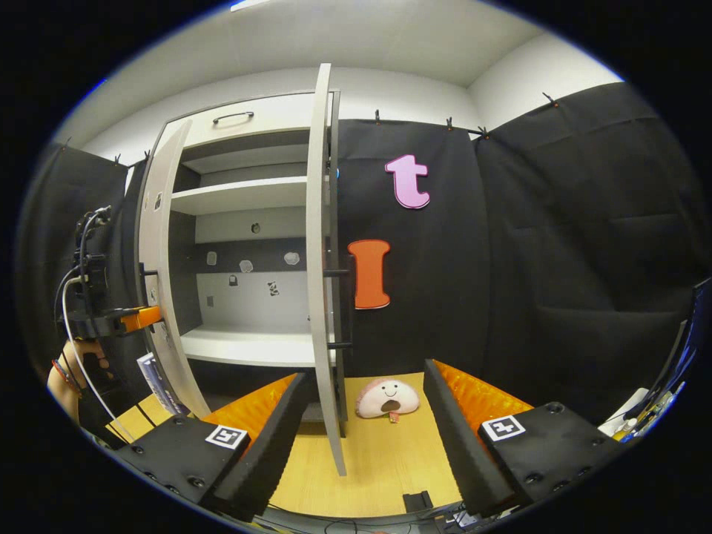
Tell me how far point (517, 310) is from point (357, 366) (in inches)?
28.79

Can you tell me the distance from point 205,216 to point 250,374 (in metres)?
0.645

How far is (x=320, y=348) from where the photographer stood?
0.806 feet

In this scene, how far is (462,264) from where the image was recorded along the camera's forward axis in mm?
940

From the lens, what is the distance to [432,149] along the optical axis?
93.5 centimetres

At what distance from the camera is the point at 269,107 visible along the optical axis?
443mm

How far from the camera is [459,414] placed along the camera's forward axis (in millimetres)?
78

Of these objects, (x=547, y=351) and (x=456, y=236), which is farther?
(x=456, y=236)

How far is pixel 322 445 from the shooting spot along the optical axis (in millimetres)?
541

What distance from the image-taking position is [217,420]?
0.239 ft

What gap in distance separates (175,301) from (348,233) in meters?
0.682

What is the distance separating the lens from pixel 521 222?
31.00 inches

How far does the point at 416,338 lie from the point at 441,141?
1048 mm

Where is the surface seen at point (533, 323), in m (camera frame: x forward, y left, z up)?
(0.723, -0.706, -0.251)

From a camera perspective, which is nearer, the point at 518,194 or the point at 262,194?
the point at 262,194

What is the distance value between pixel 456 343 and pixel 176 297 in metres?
1.122

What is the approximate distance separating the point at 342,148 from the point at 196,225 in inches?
26.24

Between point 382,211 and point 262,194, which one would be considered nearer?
point 262,194

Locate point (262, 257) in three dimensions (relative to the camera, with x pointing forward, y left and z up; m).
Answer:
(0.750, 0.312, 0.036)

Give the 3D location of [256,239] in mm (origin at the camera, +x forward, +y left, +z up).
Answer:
(742, 332, 107)

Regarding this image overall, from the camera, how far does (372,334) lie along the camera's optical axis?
933 mm
